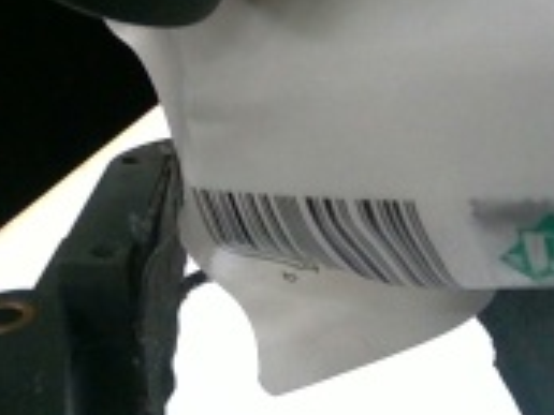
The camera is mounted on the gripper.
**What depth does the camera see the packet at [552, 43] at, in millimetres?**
Somewhere near 62 millimetres.

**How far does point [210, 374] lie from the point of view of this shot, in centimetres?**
Somewhere near 27.2 centimetres.

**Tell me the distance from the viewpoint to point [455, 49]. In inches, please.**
About 2.6 inches.

